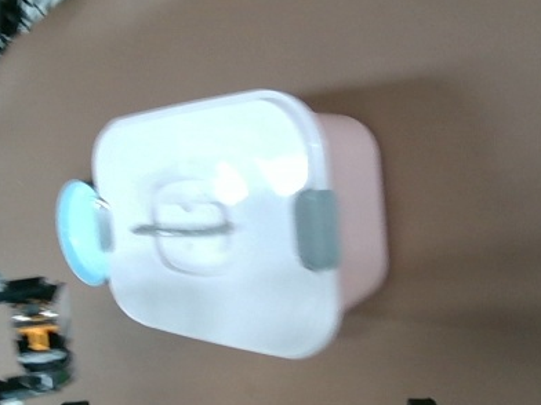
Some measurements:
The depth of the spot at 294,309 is 45.5 cm.
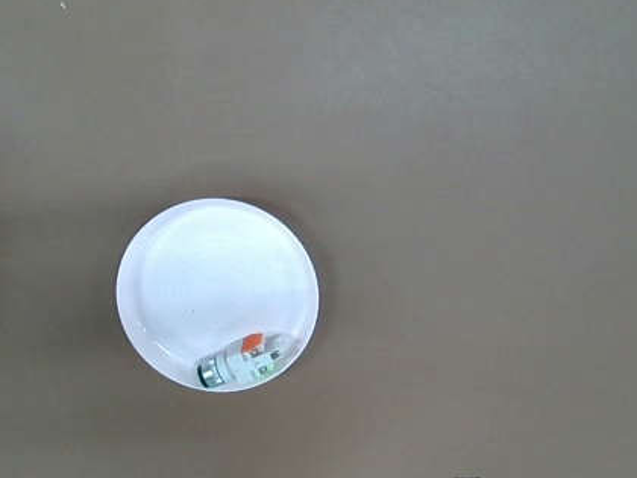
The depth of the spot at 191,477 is 58.9 cm.
